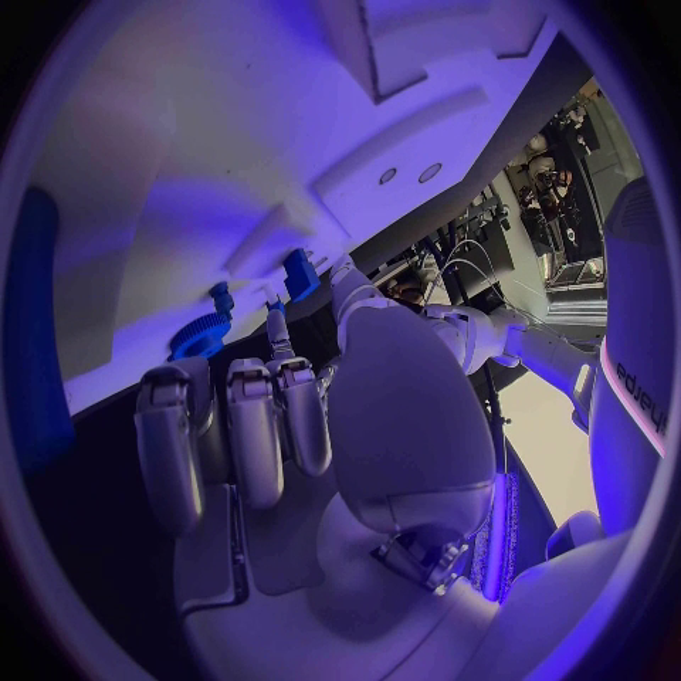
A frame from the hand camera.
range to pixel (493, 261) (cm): 101.4
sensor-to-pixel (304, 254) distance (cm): 13.3
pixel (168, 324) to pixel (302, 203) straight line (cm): 11.7
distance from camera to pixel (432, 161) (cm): 10.3
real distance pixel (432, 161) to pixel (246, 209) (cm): 12.6
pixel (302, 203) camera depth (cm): 9.7
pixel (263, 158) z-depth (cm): 5.8
